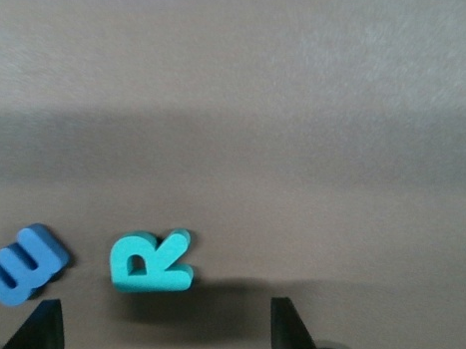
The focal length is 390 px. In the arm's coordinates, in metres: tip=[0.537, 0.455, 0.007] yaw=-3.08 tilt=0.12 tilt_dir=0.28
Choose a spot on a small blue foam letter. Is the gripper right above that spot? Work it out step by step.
Small blue foam letter: at (161, 274)
Where the gripper would land: (171, 296)
Gap right in the picture ~ -0.002 m
Gap up in the picture ~ 0.012 m
Picture right, in the arm's axes = (cos(yaw), sin(yaw)) = (cos(-3.08), sin(-3.08)) = (-0.998, -0.062)
Picture up, in the arm's axes = (-sin(yaw), cos(yaw)) = (0.062, -0.998)
Move = gap right * picture right + gap up * picture up = -0.002 * (-0.998, -0.062) + 0.012 * (0.062, -0.998) = (0.003, -0.012) m
Target = tip + move = (0.537, 0.455) + (0.003, -0.012) = (0.540, 0.443) m
Length of the move = sqrt(0.003**2 + (-0.012)**2) = 0.012 m
Lined up (within 0.02 m)? 0.012 < 0.02, so yes
